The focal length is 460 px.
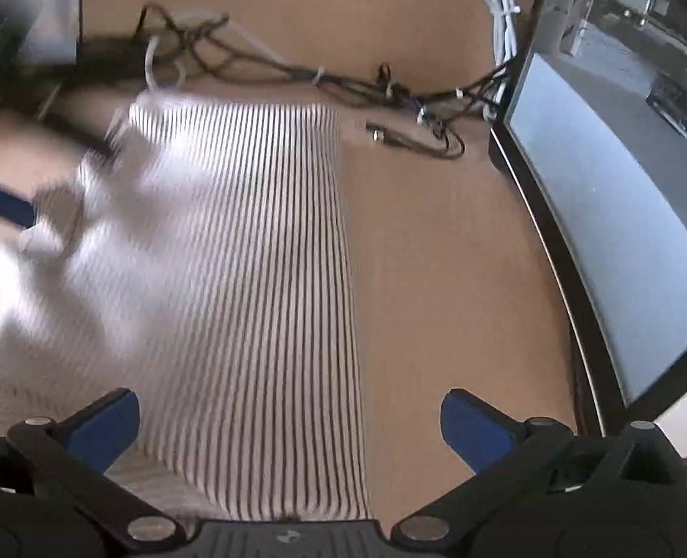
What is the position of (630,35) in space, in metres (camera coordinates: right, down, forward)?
(0.260, -0.209, 0.307)

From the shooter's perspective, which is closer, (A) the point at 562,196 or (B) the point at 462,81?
(A) the point at 562,196

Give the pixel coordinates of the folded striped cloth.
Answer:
[256, 298]

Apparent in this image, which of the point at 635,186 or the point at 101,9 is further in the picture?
the point at 101,9

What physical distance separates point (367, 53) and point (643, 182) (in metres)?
0.344

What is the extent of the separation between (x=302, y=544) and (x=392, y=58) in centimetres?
50.9

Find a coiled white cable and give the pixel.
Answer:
(499,6)

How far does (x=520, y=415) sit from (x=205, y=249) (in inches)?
7.87

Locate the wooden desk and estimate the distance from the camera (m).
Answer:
[438,298], 0.299 m

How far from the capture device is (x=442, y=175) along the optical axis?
1.336 ft

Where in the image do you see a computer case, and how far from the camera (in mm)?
(656, 186), 214 mm

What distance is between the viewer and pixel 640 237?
0.224 metres

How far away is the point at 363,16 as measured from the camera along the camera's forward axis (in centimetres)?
44.0

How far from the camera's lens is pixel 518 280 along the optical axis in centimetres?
32.7

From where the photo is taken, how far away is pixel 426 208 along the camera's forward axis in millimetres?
367

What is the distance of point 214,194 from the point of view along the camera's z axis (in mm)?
261

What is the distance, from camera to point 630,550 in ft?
0.143

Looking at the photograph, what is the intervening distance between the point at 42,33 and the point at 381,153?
308 millimetres

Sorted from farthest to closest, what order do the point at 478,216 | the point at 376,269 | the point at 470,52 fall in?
the point at 470,52, the point at 478,216, the point at 376,269

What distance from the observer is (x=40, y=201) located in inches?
8.54

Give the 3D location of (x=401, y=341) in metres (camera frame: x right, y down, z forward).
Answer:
(0.034, 0.037, 0.269)
